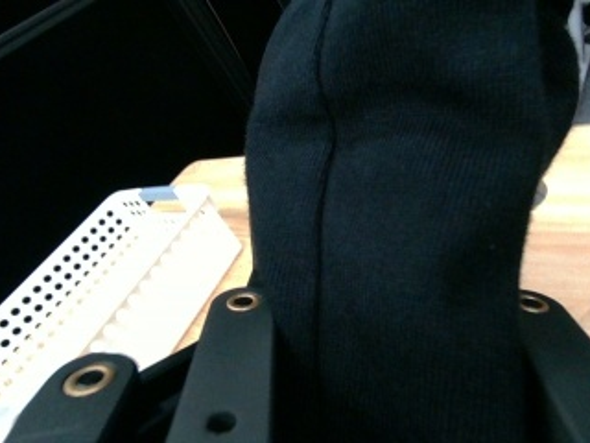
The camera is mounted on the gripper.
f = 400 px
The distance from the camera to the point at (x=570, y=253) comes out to 10.2 in.
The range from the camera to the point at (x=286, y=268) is 2.9 in.
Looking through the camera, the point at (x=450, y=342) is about 2.3 in away.
